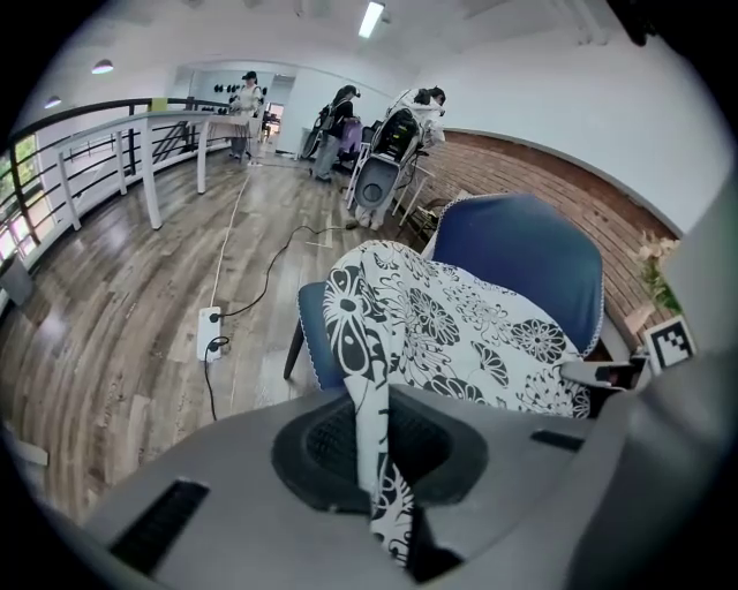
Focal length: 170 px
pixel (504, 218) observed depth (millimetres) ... 352
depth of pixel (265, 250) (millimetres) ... 940
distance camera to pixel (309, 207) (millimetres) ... 1544
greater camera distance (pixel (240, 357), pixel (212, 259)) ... pixel (212, 259)
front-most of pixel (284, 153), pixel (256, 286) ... pixel (256, 286)
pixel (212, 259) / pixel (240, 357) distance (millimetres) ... 605
